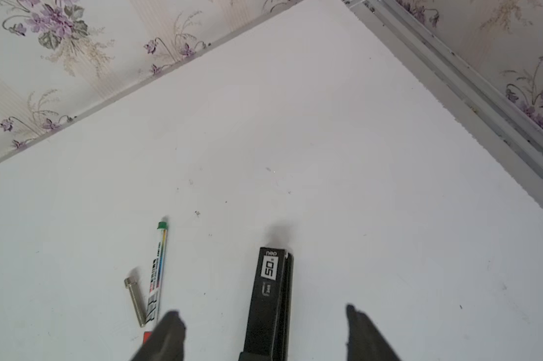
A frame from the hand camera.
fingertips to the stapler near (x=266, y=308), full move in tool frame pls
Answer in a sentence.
You'd move 0.8 centimetres right, 14.9 centimetres down and 12.5 centimetres forward.

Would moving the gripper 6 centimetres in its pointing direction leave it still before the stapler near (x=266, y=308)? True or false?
True.

